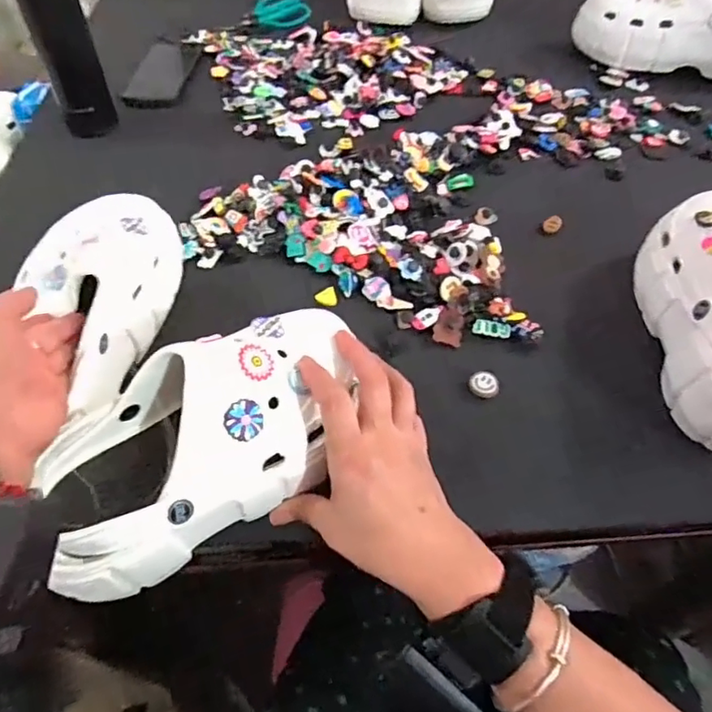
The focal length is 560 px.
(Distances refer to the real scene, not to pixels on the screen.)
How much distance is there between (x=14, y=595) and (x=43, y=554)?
0.018 metres

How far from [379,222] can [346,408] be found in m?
0.272

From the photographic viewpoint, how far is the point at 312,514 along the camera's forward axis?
0.388 metres

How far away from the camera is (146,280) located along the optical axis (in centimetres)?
45.9

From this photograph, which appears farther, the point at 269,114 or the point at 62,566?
the point at 269,114

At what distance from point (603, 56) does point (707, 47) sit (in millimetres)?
124

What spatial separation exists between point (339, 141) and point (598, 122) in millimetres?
324

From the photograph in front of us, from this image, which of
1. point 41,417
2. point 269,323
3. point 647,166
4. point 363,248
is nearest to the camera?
point 41,417

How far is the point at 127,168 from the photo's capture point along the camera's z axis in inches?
26.79

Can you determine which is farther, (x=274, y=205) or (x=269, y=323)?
(x=274, y=205)

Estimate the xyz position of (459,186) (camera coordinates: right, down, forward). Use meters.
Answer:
(0.116, -0.191, 0.622)

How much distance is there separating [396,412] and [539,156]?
17.49 inches

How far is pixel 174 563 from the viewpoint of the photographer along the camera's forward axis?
363 mm

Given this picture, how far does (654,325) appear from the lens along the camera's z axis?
1.625ft

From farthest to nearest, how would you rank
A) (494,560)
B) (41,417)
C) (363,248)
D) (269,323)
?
1. (363,248)
2. (269,323)
3. (494,560)
4. (41,417)

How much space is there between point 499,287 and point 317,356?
22.2 cm

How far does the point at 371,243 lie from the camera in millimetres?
555

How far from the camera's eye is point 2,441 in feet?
0.897

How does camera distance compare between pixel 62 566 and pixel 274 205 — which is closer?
pixel 62 566

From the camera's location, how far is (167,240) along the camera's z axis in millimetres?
493

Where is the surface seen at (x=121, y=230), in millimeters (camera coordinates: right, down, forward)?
(-187, -100, 433)

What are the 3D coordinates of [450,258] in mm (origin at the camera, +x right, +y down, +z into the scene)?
(92, -96, 548)

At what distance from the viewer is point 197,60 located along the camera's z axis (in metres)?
0.771
